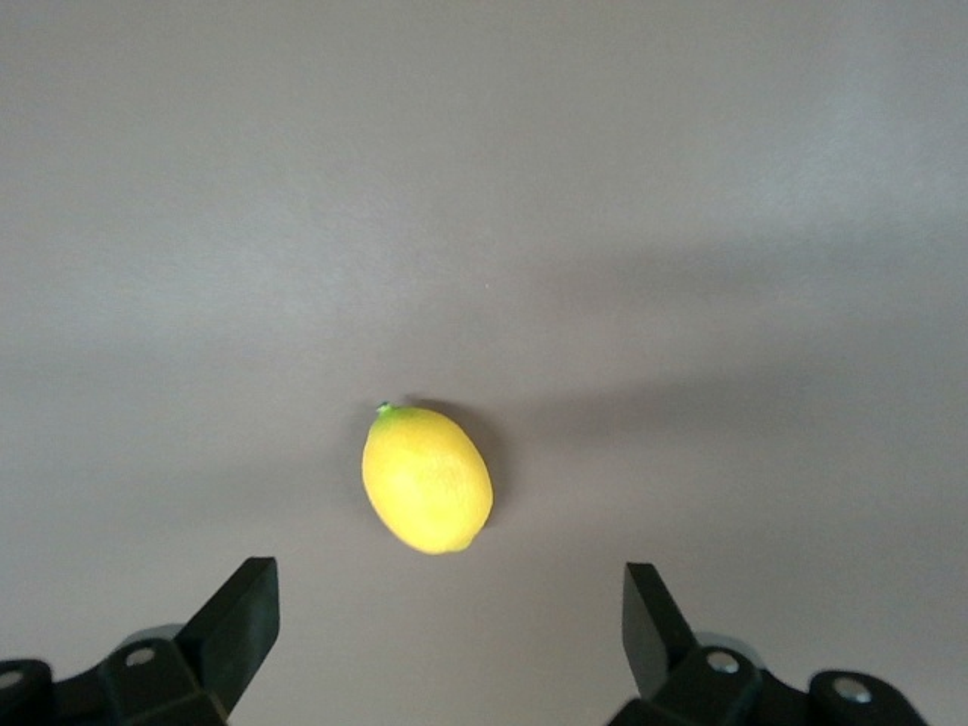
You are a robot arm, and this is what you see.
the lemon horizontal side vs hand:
left
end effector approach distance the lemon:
5.4 inches
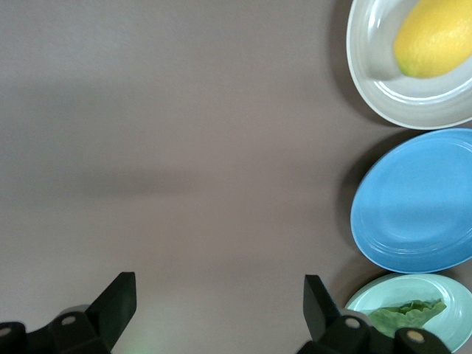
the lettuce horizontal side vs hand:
right
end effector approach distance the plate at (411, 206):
7.7 inches
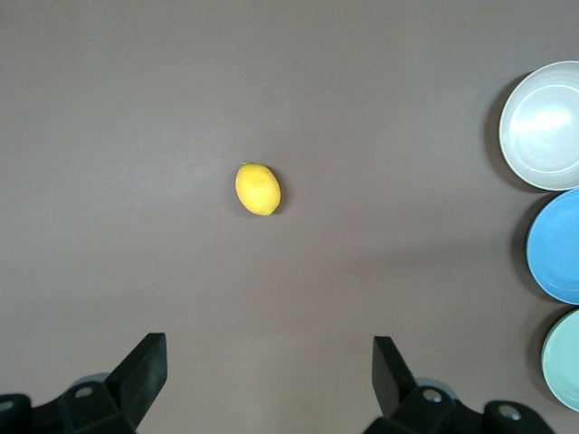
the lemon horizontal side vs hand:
left
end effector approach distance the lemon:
14.9 inches
